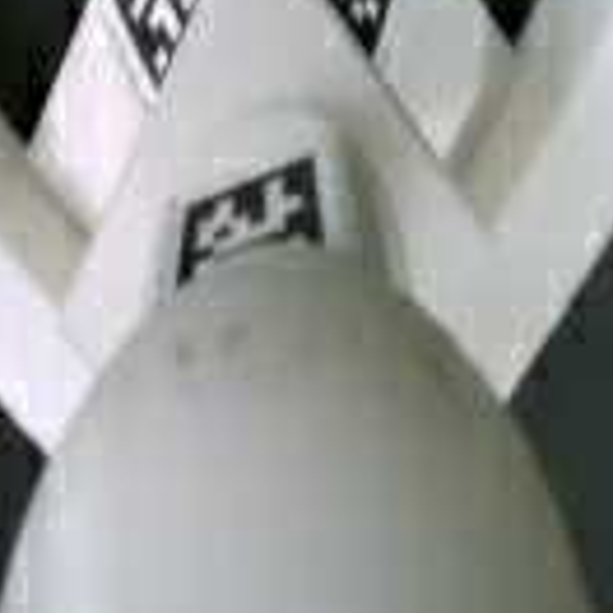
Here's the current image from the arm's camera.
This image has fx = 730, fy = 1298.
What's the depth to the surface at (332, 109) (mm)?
roughly 121 millimeters

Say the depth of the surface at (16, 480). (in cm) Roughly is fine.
roughly 21 centimeters

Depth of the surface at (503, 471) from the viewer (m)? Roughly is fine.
roughly 0.06 meters

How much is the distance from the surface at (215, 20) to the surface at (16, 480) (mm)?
roughly 131 millimeters

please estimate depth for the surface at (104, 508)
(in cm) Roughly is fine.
roughly 6 centimeters

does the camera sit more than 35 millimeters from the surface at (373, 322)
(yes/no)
yes

